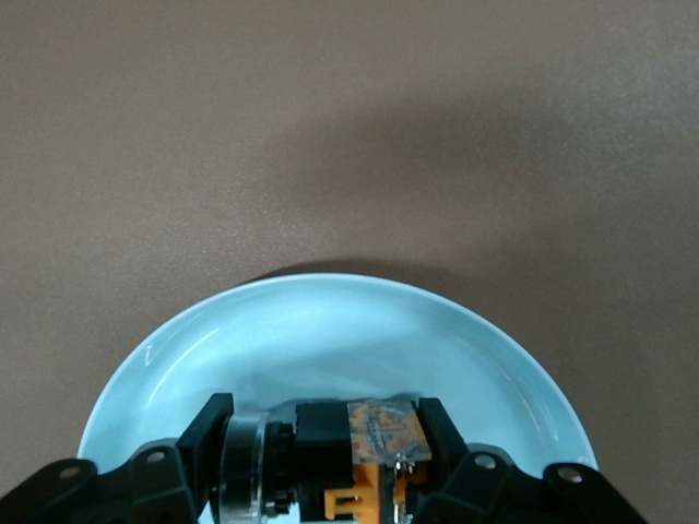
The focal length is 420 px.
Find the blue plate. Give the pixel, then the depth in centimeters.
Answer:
(328, 328), 14.4 centimeters

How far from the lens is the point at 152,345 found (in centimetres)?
14.3

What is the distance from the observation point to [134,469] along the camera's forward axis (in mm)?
106

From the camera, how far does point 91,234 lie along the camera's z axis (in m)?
0.154

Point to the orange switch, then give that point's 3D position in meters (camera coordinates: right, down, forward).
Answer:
(365, 459), at (0.004, 0.055, 0.121)

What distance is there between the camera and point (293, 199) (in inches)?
5.81

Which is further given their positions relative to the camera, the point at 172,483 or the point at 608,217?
the point at 608,217

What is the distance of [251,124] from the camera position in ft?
0.474

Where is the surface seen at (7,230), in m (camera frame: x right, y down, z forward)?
(-0.128, -0.013, 0.155)

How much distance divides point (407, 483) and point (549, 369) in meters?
0.067

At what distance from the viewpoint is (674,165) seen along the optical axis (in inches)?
5.47

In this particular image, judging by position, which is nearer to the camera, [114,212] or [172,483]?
[172,483]

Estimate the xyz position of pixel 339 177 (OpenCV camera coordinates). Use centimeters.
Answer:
(-0.5, -3.1, 14.6)

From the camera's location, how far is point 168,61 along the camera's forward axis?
0.468 ft

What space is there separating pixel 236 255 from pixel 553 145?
11.5cm

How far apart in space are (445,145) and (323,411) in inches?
3.85

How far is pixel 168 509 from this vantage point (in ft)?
0.277

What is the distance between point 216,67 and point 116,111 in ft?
0.128
